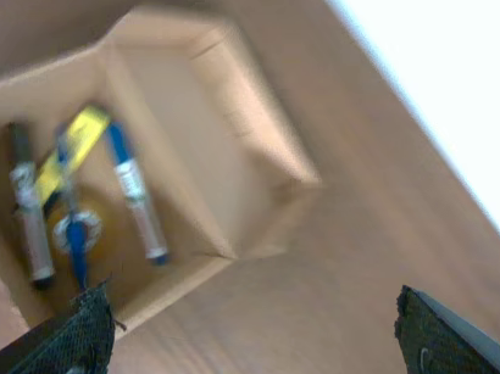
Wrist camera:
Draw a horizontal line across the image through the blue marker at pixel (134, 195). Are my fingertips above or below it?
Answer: below
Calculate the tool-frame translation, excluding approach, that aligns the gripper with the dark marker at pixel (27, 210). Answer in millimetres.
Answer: left 195 mm, then down 100 mm
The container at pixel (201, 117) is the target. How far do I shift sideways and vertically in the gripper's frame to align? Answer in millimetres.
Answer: left 56 mm, then down 45 mm
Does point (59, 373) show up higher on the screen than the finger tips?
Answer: no
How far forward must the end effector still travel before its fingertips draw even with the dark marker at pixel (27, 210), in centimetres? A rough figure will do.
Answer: 21 cm
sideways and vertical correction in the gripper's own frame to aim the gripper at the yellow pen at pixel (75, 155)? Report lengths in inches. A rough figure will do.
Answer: left 7 in, then down 3 in
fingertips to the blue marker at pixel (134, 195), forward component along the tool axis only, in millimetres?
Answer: 259 mm
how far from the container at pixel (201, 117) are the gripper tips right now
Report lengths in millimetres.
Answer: 299 mm
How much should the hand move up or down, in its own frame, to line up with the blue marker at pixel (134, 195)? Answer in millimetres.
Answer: down 113 mm
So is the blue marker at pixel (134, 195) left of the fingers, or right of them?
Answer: left
